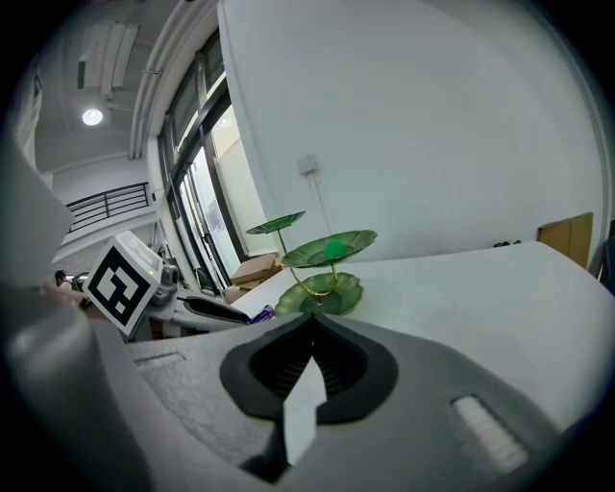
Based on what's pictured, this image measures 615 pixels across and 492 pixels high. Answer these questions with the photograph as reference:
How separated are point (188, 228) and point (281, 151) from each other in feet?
9.859

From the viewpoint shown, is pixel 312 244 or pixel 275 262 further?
pixel 275 262

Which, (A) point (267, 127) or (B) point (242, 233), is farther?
(B) point (242, 233)

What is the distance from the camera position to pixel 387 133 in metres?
0.461

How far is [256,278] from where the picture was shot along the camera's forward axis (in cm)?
82.1

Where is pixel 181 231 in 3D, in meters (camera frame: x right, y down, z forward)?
(-3.272, -0.306, 2.995)

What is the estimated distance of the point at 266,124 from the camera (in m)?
0.689

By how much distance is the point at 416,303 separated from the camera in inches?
10.73

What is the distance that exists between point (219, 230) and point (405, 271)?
217.0 cm

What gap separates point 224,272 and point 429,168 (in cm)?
268.3

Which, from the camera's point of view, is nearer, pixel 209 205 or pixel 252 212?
pixel 252 212

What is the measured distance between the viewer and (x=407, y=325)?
0.756ft

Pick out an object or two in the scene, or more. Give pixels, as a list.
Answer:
- stand (322, 260)

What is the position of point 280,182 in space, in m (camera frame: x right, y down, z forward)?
(-0.160, -0.346, 0.772)

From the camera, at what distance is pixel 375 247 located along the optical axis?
2.114 feet

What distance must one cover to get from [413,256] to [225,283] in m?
2.675

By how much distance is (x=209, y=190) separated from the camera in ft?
5.663

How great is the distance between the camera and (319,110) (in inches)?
21.49
